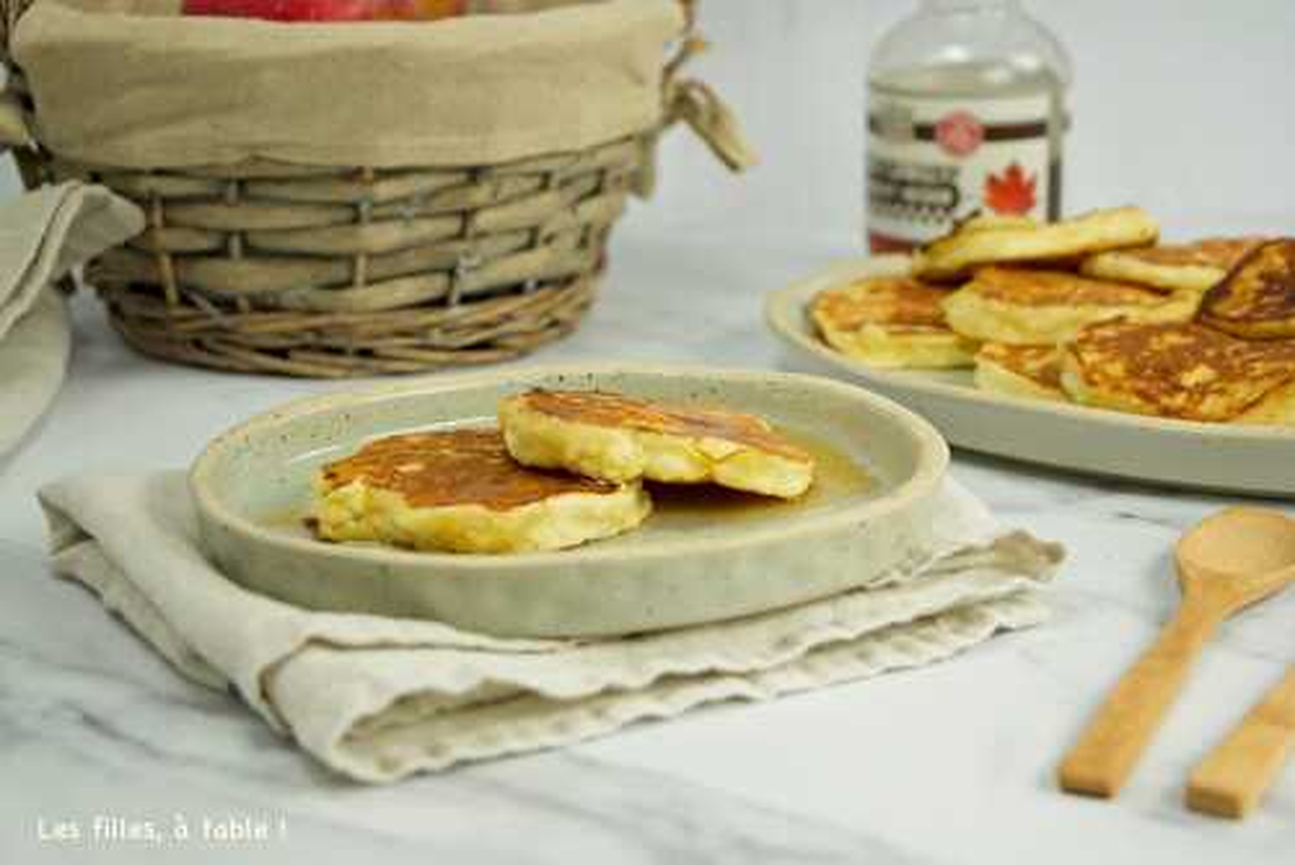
Question: How distant is the gray ceramic dish at column 607, row 573 from the cream linen napkin at column 508, row 685 (centimeters)?
Answer: 3.7 cm

Question: Work out how far the cream linen napkin at column 508, row 685 is from the camera's viewpoint. Measure in centimeters.
Answer: 73.2 cm

Question: How much greater is the camera distance to the bottle label at column 957, row 164 than to the stack of pancake at column 547, row 475 (centimeters)?
Answer: 35.9 cm

